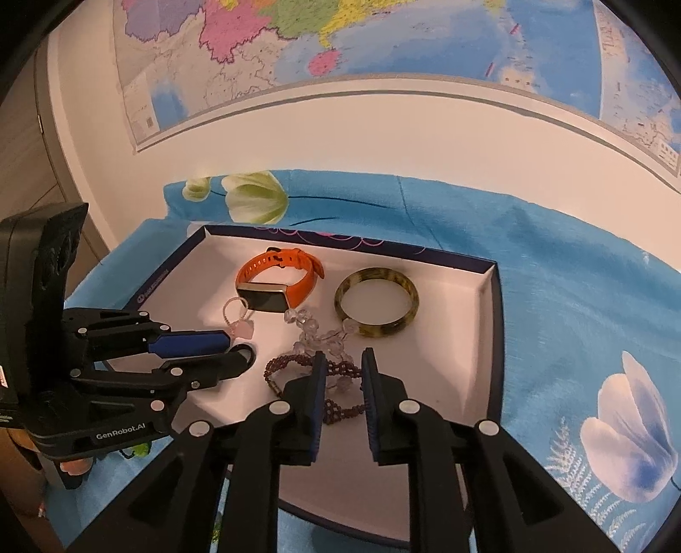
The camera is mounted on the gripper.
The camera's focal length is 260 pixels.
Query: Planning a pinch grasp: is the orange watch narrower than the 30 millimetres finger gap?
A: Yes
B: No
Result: B
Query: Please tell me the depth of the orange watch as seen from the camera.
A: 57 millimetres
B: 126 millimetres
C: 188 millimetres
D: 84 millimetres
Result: C
